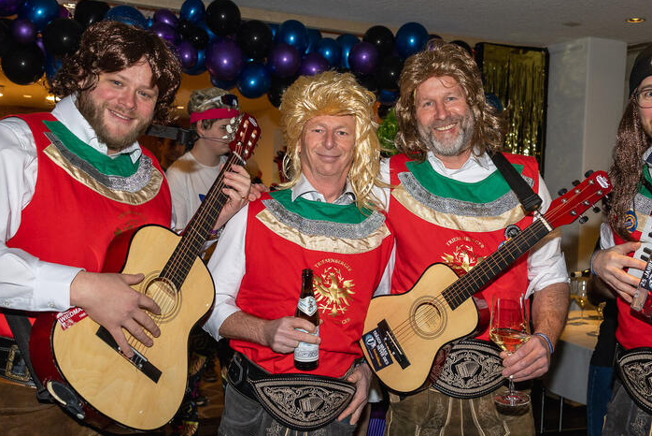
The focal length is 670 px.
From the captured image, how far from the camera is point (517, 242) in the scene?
2.40 metres

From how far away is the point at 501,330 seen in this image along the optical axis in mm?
2255

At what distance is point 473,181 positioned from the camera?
2.63 m

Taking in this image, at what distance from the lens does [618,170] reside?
7.58ft

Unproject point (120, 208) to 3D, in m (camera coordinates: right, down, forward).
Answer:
(-0.67, -0.03, 2.30)

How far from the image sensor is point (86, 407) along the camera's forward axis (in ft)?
6.59

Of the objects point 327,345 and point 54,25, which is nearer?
point 327,345

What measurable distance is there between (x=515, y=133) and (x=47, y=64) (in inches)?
189

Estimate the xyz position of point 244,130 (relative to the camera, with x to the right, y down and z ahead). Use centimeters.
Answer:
(-31, -33, 262)

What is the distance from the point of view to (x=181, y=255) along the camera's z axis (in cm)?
230

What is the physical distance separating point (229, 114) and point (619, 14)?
397 centimetres

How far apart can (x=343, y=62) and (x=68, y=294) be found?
4020 millimetres

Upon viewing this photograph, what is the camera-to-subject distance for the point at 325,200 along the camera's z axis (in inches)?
98.5

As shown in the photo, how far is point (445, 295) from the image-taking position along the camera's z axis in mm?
2399

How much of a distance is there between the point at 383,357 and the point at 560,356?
2.29 m

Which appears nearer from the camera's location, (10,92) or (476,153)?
(476,153)

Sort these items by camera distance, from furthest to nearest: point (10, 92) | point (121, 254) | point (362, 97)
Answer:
point (10, 92)
point (362, 97)
point (121, 254)

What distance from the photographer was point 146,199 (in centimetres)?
240

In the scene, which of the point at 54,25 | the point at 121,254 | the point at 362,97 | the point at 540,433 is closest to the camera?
the point at 121,254

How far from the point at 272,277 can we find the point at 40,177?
786 mm

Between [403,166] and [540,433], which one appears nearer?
[403,166]

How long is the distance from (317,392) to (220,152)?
2.45m

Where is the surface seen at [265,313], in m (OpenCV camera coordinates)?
(-0.21, 0.33, 2.36)
